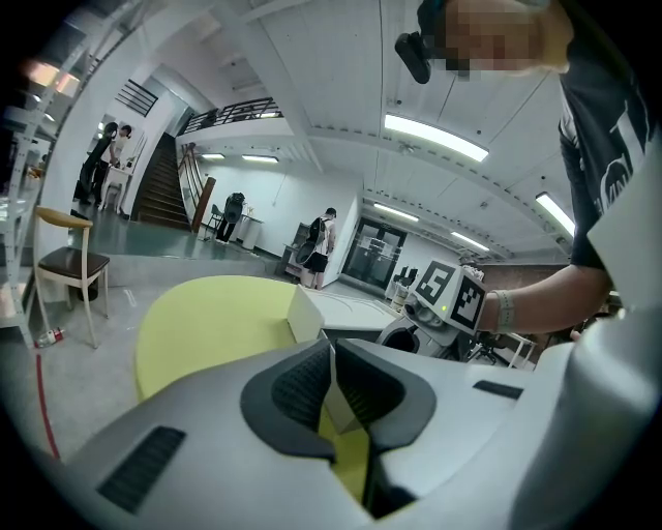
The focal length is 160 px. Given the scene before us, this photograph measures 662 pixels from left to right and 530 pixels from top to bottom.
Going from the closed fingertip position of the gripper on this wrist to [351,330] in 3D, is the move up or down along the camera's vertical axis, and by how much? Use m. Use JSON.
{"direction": "down", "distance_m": 0.061}

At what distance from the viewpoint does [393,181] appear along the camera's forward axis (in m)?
3.193

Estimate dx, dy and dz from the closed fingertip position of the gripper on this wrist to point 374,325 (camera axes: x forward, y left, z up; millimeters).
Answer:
(165, -73, -60)

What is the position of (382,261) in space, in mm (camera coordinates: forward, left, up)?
(4756, -1589, 105)

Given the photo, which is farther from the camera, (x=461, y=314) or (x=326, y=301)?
(x=326, y=301)

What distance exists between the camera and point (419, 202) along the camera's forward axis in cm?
358.4

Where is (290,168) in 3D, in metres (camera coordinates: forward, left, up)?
(3.715, 1.102, 2.581)

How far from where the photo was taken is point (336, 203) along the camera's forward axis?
11.511 feet

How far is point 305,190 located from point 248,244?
6.295 ft

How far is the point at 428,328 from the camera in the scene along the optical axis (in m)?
0.165

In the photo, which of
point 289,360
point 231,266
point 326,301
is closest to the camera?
point 289,360

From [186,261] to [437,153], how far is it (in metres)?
3.745

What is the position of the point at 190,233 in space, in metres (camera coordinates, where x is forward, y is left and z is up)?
(2.545, 2.890, 0.645)

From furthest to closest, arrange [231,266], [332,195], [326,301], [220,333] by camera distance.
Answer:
[332,195]
[231,266]
[326,301]
[220,333]

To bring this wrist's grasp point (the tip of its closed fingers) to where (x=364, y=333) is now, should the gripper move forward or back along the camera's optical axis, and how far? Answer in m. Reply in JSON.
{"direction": "forward", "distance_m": 0.160}

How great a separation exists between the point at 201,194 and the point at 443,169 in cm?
472.3

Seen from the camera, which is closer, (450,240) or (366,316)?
(366,316)

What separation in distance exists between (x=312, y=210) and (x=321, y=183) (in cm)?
72.4

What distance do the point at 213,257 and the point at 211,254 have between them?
0.134 metres

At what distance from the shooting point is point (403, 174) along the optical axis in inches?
109.65

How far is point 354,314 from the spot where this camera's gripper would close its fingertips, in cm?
19.8

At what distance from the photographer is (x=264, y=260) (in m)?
2.990

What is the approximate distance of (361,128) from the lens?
78.82 inches

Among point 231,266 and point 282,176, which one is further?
point 282,176

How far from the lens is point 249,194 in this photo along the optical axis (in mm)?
3900

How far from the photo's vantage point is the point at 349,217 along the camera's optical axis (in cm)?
366.8

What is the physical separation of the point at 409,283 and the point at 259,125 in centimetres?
518.8
